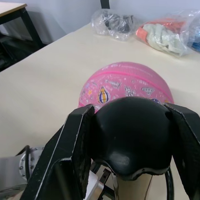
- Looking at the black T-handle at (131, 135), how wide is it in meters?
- About 0.039 m across.
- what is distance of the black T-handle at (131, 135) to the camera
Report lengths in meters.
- That's 0.071 m.
